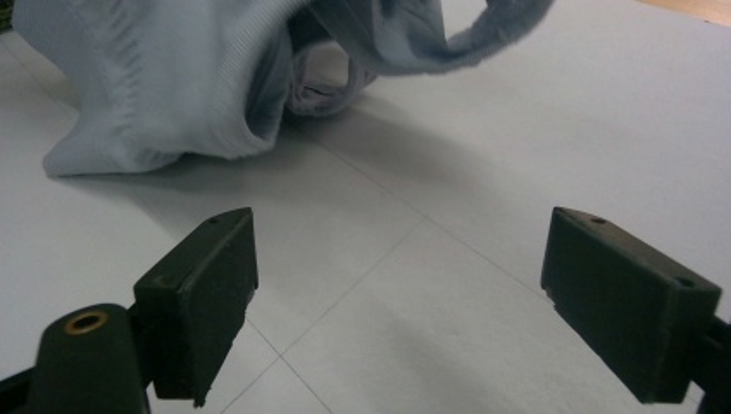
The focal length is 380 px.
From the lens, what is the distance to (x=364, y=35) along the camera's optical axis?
0.518ft

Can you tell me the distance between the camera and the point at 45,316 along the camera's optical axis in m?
0.162

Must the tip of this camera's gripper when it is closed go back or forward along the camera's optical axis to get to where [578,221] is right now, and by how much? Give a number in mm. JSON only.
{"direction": "back", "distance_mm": 35}

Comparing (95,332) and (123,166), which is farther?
(123,166)

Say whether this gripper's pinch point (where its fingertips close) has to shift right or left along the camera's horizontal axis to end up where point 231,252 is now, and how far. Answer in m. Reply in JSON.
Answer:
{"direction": "left", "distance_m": 0.037}

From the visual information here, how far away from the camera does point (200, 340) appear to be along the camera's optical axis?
0.068m

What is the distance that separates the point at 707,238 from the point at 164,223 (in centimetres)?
26.8

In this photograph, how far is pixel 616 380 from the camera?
14.3cm

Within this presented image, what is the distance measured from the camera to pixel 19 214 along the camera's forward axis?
0.640ft

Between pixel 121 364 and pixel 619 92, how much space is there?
0.298 m

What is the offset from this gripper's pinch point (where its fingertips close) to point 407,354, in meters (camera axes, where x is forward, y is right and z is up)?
(0.038, 0.008, -0.053)

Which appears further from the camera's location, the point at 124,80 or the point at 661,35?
the point at 661,35

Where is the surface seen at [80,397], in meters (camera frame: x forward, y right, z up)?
(0.046, -0.035, -0.024)

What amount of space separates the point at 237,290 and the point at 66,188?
0.187 m

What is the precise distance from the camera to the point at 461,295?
6.50 inches

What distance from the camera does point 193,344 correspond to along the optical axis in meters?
0.065

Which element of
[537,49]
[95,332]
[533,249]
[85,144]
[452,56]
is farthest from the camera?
[537,49]

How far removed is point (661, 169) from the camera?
0.206 metres

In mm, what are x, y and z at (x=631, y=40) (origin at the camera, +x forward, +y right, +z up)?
(282, 203, 126)

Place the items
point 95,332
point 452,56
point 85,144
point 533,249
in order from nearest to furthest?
point 95,332
point 452,56
point 533,249
point 85,144

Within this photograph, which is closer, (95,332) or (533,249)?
(95,332)

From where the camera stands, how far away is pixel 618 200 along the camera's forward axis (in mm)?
194

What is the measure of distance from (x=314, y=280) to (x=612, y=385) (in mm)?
126

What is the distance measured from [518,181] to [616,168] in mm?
58

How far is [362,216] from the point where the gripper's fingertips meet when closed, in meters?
0.080

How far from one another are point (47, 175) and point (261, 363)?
0.566 ft

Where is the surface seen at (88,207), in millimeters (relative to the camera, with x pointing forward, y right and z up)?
(197, -146, -1)
